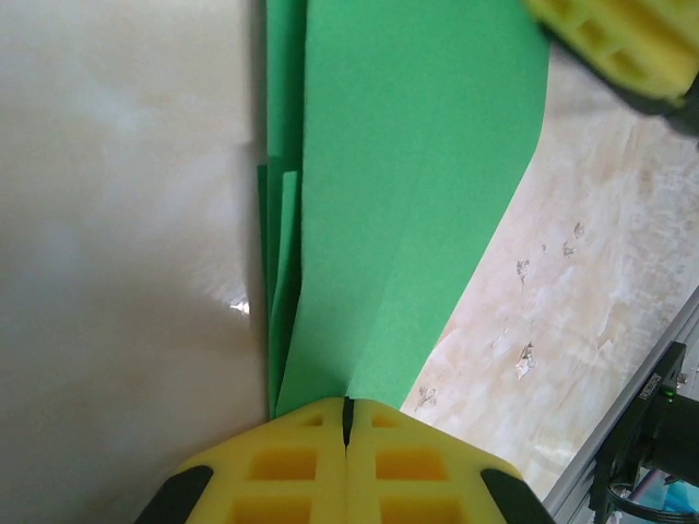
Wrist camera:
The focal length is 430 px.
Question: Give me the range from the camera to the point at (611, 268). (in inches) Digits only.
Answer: 8.3

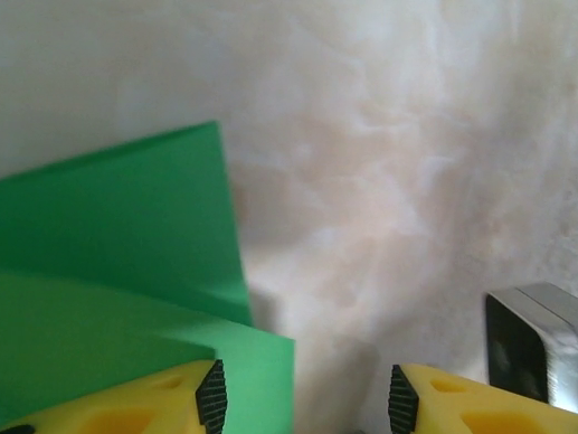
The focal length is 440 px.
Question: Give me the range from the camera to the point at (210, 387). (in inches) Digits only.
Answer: 3.3

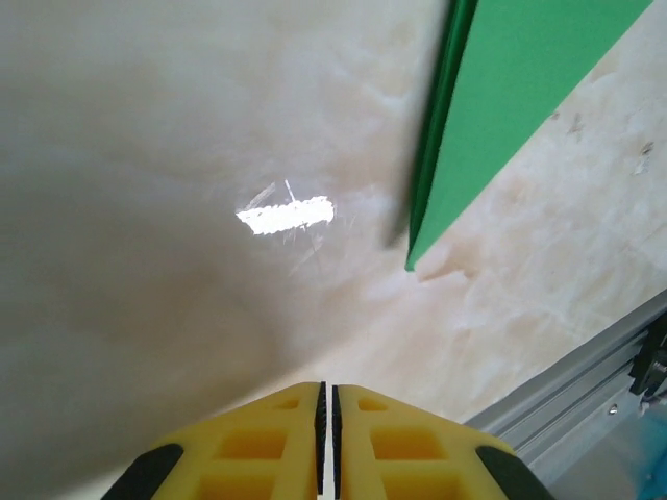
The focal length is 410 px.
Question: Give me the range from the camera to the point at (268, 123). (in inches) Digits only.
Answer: 2.8

